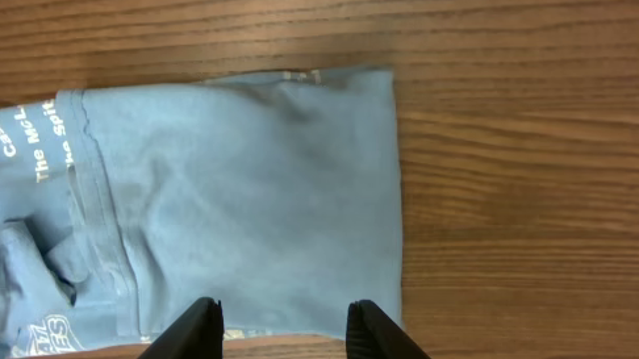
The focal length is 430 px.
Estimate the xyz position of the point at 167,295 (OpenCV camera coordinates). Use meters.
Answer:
(-0.101, 0.077, 0.277)

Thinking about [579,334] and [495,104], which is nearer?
[495,104]

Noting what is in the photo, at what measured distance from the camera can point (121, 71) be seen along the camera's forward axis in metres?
0.246

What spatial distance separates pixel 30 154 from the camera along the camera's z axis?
25.7 cm

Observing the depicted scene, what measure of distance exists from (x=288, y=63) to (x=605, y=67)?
0.178 m

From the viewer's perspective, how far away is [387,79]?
24.8 cm

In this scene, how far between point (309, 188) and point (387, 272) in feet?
0.240

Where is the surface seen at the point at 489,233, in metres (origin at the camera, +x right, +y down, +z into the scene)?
(0.107, 0.034, 0.280)

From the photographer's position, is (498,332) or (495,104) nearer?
(495,104)

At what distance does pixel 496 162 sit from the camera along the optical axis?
26.6cm

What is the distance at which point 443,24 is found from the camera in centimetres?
24.1

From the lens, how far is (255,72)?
0.812 feet

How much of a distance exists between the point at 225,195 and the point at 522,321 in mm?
215

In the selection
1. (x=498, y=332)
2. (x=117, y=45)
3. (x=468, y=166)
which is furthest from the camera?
(x=498, y=332)

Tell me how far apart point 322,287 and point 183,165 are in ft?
0.382

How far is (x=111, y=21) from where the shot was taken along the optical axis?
0.777 ft

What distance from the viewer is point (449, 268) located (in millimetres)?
288

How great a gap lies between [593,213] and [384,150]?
13.6cm

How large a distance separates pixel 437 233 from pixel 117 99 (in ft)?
0.695

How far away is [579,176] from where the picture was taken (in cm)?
26.9

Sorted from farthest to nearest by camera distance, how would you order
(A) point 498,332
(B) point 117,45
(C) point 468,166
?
(A) point 498,332, (C) point 468,166, (B) point 117,45

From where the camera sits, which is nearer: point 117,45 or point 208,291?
point 117,45

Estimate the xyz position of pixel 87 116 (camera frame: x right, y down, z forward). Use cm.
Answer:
(-14.0, -3.8, 24.5)
